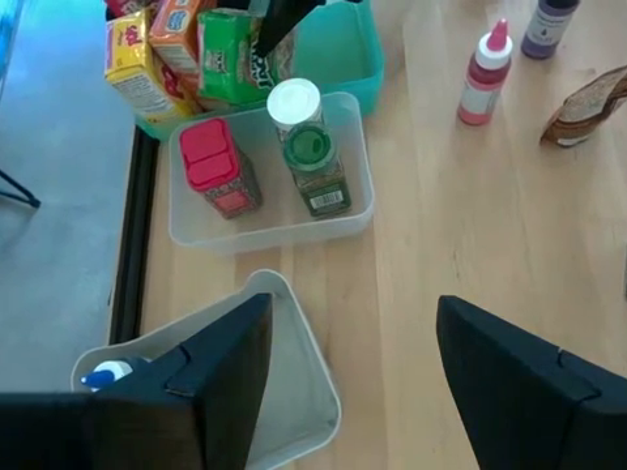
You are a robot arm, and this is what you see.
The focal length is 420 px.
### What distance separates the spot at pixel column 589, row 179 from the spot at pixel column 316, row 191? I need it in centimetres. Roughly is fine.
26 centimetres.

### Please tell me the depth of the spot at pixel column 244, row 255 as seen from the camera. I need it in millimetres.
433 millimetres.

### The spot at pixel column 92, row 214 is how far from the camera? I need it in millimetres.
1473 millimetres.

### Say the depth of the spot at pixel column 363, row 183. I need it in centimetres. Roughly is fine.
41 centimetres.

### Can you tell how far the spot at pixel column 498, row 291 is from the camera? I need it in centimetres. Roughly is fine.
38 centimetres.

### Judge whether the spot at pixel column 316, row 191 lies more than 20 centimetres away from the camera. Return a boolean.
True

